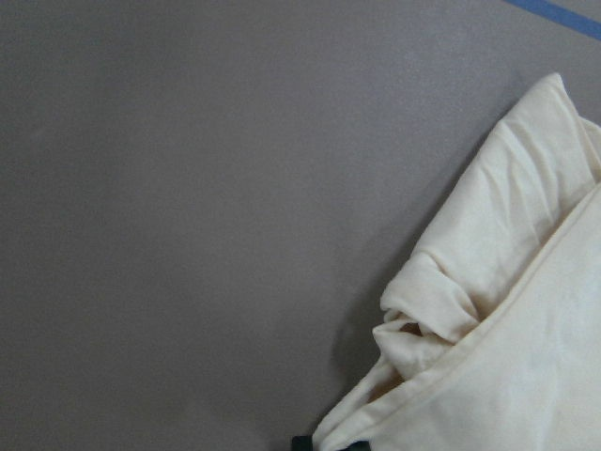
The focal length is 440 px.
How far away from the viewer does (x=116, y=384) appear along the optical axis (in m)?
0.153

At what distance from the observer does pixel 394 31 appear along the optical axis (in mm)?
198

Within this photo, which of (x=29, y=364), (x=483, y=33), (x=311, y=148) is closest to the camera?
(x=29, y=364)

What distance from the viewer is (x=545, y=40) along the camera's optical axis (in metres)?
0.212

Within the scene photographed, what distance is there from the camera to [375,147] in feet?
0.611

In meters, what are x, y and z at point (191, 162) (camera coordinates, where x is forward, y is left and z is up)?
(0.170, 0.043, 0.026)

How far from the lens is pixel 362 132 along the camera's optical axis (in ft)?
0.611

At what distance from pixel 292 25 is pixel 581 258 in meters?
0.153

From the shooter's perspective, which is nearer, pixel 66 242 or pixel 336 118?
pixel 66 242

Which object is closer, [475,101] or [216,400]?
[216,400]

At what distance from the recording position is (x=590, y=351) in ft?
0.574

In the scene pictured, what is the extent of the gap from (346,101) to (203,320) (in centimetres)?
10.8

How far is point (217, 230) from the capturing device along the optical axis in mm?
168

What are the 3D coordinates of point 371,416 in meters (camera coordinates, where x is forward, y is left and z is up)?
(0.151, -0.024, -0.065)

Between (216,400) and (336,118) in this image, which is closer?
(216,400)

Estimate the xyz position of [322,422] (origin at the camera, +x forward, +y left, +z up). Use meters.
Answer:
(0.157, -0.008, -0.070)

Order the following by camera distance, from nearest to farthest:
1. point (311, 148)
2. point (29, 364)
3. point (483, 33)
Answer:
point (29, 364) → point (311, 148) → point (483, 33)

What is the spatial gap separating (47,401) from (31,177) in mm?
79

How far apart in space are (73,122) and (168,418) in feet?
0.374

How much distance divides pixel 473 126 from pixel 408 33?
52mm

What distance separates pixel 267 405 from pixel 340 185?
9.0 cm

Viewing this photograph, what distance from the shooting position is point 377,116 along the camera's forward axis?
0.189m

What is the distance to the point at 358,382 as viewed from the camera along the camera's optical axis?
0.169m
